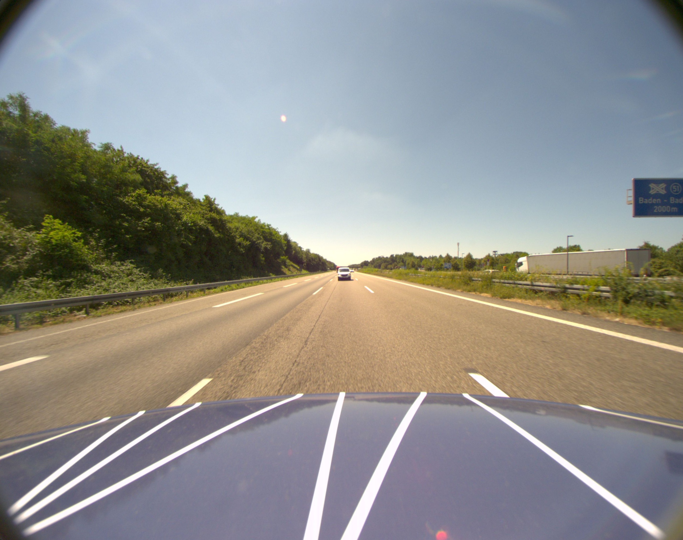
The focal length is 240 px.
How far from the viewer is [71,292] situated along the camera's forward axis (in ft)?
35.9

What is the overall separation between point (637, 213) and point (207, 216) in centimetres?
3877

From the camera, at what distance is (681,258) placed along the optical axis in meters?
31.0

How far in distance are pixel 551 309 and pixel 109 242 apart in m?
26.1

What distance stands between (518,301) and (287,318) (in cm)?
963

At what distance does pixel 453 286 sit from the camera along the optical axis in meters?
16.0

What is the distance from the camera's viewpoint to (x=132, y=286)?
1439cm

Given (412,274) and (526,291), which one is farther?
(412,274)

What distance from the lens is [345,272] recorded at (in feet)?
106

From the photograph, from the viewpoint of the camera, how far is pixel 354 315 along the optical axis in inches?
339

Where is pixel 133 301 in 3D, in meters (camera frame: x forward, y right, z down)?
(13.26, -11.55, 1.60)

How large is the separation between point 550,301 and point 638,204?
738 inches

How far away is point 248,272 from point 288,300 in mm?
24669

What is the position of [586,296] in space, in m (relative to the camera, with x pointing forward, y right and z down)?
(7.98, 8.09, 0.79)

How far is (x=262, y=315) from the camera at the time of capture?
8985 millimetres

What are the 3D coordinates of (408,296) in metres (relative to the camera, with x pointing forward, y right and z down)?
(13.25, 3.62, 1.33)

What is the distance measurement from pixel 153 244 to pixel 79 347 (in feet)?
54.2

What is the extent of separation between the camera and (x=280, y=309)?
34.0ft

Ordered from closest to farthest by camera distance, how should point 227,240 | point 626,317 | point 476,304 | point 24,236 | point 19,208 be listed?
1. point 626,317
2. point 476,304
3. point 24,236
4. point 19,208
5. point 227,240

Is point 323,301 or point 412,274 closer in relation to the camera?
point 323,301

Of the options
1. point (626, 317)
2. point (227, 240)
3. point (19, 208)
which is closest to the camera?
point (626, 317)

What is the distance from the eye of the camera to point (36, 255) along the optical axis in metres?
10.7

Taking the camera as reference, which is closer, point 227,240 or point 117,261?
point 117,261
